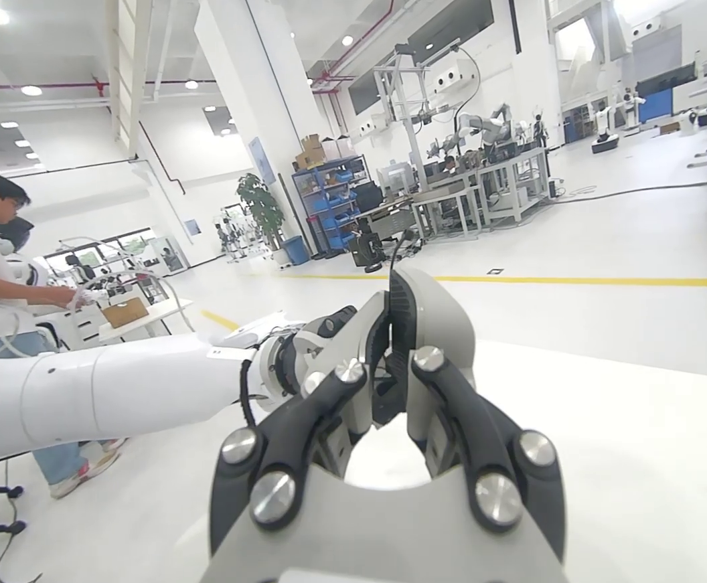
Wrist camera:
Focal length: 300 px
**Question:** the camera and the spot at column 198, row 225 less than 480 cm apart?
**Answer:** no

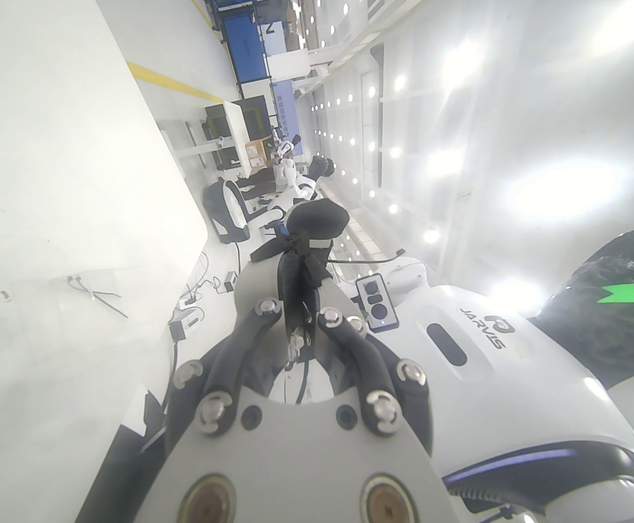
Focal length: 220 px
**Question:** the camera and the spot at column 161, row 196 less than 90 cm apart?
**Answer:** yes

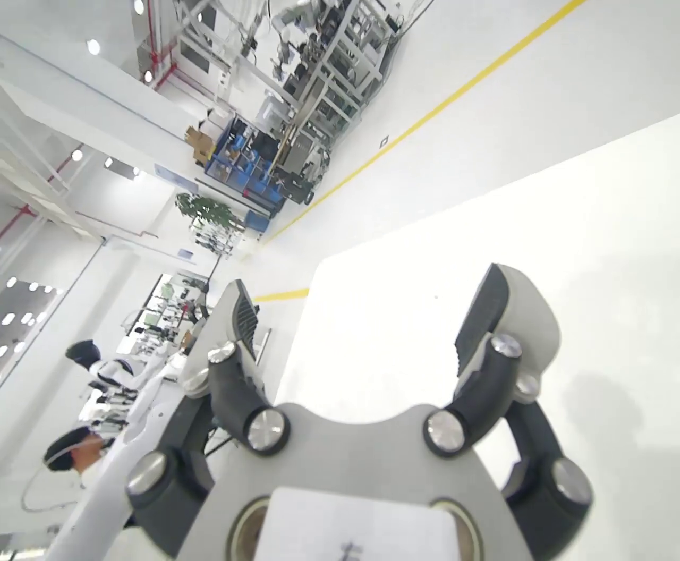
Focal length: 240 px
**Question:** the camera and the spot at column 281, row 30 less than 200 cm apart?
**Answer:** no

